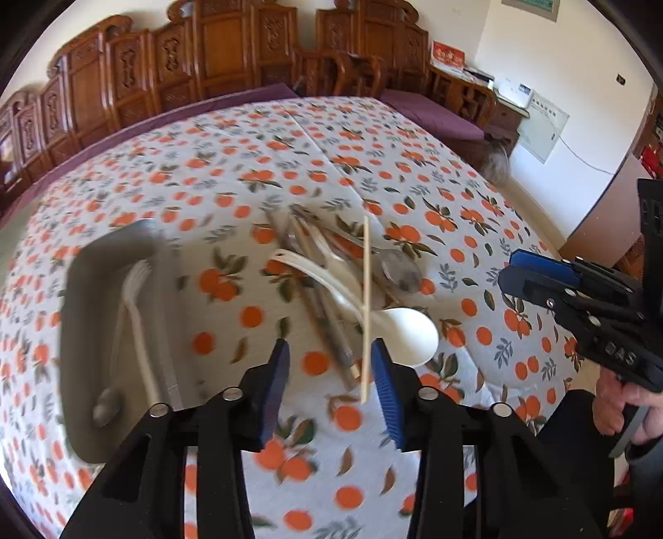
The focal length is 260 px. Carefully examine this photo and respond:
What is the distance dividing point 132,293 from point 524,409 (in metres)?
0.41

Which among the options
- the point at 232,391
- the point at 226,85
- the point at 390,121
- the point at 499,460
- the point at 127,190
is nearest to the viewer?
the point at 499,460

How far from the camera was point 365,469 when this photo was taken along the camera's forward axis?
15.3cm

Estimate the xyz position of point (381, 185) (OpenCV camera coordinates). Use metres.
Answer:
(0.071, -0.137, 0.339)

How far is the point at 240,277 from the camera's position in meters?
0.23

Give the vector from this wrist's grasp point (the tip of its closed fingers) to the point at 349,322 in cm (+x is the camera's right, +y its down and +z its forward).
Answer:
(1.6, 0.1, 9.0)

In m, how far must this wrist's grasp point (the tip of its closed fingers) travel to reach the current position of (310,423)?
0.08

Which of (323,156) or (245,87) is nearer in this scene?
(323,156)

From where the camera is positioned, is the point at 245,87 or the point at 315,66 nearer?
the point at 315,66

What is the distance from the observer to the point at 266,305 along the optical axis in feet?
0.72

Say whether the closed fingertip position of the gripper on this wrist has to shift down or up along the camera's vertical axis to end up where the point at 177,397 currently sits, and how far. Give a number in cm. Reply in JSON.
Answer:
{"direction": "down", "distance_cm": 3.6}

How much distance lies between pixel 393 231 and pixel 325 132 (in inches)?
10.88

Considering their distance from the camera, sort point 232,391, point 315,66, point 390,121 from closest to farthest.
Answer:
point 232,391, point 390,121, point 315,66

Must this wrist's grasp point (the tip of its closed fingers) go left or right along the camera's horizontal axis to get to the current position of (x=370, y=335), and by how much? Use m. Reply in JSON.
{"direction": "right", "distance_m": 0.032}

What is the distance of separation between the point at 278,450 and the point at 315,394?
0.05 m

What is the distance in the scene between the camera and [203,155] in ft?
1.16

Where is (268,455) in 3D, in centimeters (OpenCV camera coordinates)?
(-4.6, 12.8, 15.2)

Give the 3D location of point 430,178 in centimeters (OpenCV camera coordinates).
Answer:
(16.2, -16.9, 37.0)

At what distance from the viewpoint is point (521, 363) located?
21.0 centimetres

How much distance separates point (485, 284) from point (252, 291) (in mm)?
256

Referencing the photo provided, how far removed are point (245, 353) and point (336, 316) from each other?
0.08 metres

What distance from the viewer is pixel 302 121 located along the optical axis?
0.45 m

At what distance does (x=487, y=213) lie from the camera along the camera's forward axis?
34.5cm

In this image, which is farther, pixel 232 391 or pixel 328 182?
pixel 328 182

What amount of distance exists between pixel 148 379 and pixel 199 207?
214 mm

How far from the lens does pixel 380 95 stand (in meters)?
0.68

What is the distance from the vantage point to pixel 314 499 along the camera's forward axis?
0.14m
